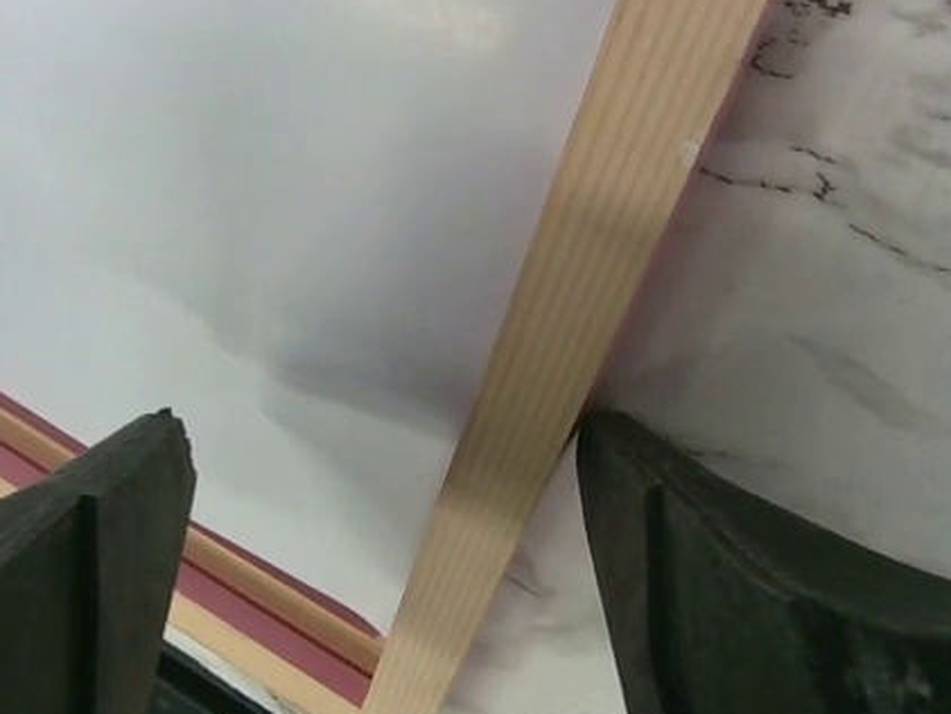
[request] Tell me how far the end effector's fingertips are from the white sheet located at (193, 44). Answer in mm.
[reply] 75 mm
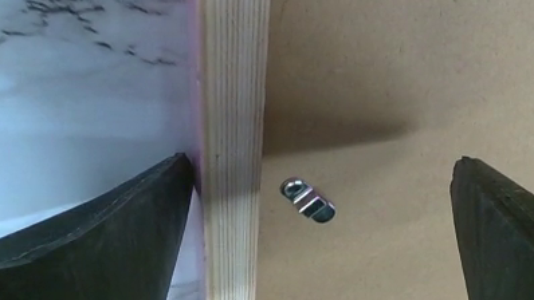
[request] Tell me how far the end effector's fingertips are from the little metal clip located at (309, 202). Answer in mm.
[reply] 32 mm
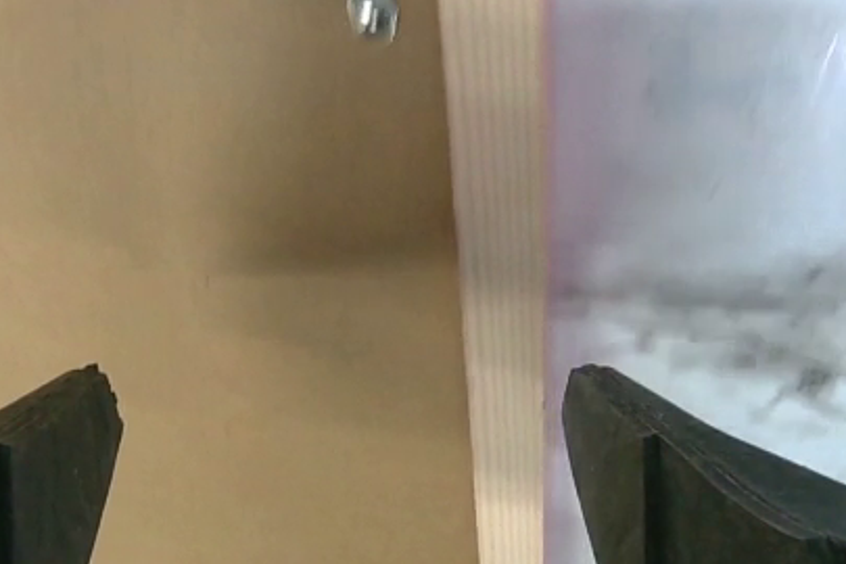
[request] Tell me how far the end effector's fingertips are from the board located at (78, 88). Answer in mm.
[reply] 84 mm
